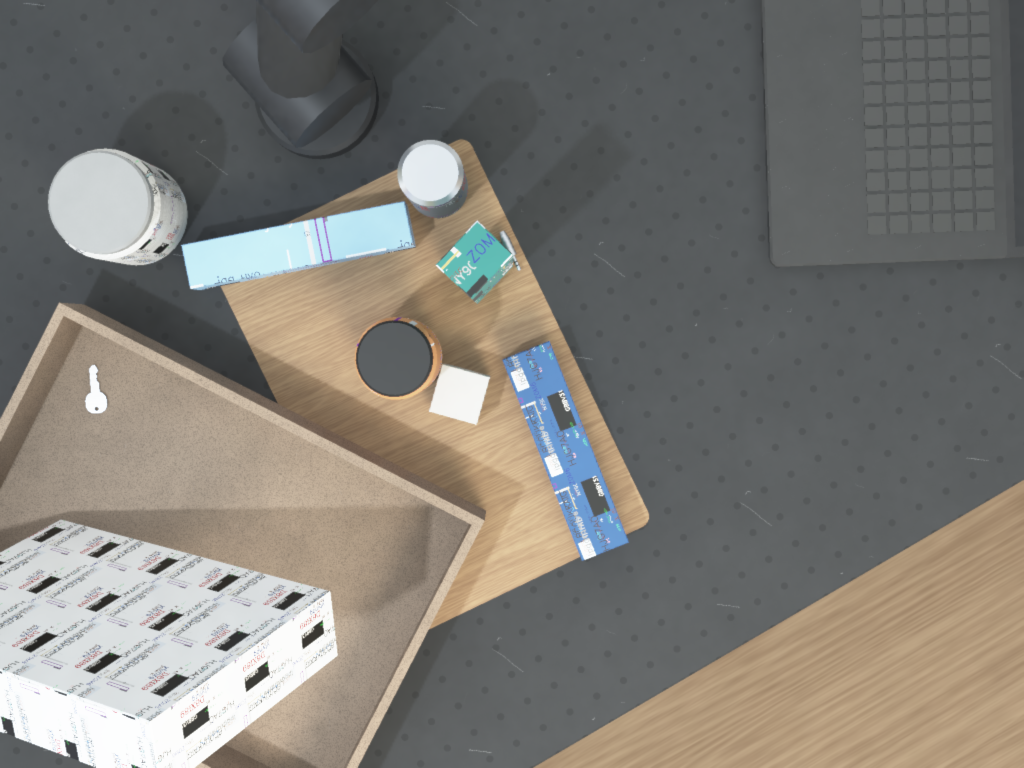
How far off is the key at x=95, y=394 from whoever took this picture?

roughly 1.37 metres

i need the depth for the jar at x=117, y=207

roughly 1.25 metres

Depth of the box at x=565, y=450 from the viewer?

roughly 1.34 metres

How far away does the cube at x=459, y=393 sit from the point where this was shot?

roughly 1.34 metres

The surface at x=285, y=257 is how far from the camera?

roughly 1.33 metres

